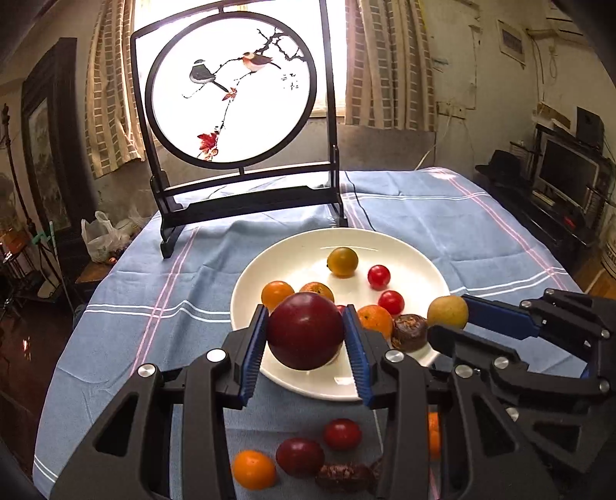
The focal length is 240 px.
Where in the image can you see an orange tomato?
[254, 469]

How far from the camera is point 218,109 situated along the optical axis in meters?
0.327

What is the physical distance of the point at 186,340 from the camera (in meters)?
0.242

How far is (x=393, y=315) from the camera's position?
243mm

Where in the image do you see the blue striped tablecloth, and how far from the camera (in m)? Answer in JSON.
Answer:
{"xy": [135, 331], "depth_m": 0.253}

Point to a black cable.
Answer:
(361, 207)

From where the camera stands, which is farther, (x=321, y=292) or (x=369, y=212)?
(x=369, y=212)

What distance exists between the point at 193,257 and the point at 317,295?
0.329m

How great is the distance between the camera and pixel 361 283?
0.305 m

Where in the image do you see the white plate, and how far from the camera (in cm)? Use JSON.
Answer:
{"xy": [308, 246], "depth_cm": 35.2}

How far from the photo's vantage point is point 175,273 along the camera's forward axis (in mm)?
350

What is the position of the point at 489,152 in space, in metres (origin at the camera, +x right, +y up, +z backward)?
(1.085, 0.592, -0.976)

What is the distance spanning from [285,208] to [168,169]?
966 millimetres

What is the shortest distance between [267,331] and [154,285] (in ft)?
1.029

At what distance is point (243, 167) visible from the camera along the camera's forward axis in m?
0.396

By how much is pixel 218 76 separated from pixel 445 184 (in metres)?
0.616

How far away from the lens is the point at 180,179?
107.3 centimetres

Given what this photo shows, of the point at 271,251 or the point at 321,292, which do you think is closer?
the point at 321,292

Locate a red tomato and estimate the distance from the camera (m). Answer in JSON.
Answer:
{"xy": [342, 434], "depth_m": 0.144}

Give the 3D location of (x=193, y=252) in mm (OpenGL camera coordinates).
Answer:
(-197, 2, -390)

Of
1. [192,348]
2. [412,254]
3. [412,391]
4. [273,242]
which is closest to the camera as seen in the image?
[412,391]

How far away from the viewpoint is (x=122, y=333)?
24.7 centimetres

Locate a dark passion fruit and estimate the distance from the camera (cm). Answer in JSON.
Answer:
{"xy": [409, 332], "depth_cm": 20.7}
